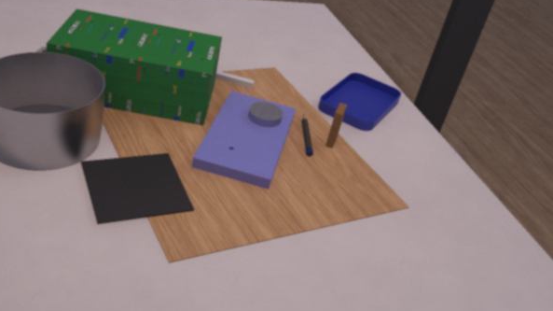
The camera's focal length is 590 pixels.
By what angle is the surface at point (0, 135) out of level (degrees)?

88

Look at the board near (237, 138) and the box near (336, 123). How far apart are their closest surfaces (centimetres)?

4.9

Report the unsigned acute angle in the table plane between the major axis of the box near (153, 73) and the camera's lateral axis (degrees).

2

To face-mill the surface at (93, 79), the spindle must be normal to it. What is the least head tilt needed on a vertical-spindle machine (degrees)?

90

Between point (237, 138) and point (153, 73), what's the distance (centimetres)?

12.4

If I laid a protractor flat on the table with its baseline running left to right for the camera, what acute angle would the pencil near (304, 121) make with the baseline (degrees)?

88

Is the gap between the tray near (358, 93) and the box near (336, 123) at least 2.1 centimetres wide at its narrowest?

Yes.

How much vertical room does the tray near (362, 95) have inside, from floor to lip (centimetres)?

1.3

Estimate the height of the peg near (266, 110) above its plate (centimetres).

1.0

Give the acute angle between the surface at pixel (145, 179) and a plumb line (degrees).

90

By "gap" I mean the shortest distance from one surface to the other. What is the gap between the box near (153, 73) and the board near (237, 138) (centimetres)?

1.2

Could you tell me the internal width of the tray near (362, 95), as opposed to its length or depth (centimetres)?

8.0

